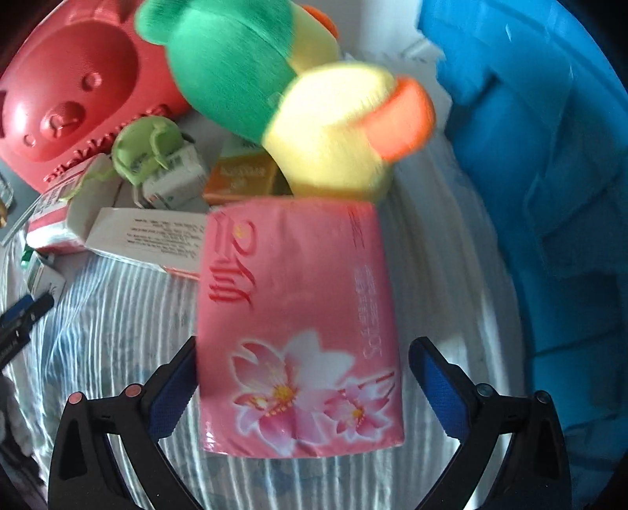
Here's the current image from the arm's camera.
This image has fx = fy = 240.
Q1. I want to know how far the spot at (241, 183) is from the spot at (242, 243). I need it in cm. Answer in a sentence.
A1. The distance separating the spot at (241, 183) and the spot at (242, 243) is roughly 6.7 centimeters.

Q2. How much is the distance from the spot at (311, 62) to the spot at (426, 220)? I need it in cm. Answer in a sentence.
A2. As the crow flies, the spot at (311, 62) to the spot at (426, 220) is 12.5 centimeters.

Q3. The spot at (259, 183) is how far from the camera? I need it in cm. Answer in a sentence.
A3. The depth at the spot at (259, 183) is 14.2 centimeters.

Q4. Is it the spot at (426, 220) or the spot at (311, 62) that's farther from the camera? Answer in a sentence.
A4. Of the pair the spot at (426, 220) and the spot at (311, 62), the one farther out is the spot at (426, 220).

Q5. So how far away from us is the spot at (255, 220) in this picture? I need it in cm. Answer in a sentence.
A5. The camera is separated from the spot at (255, 220) by 9.9 centimeters.

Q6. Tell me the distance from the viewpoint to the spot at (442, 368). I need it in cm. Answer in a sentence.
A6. The spot at (442, 368) sits 7.6 centimeters from the camera.

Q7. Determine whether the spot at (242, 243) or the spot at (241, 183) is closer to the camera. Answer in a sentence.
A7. Looking at the spot at (242, 243) and the spot at (241, 183), what sits nearer the lens is the spot at (242, 243).

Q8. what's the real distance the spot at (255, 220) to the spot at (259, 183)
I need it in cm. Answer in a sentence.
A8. A string stretched from the spot at (255, 220) to the spot at (259, 183) would measure 5.5 centimeters.

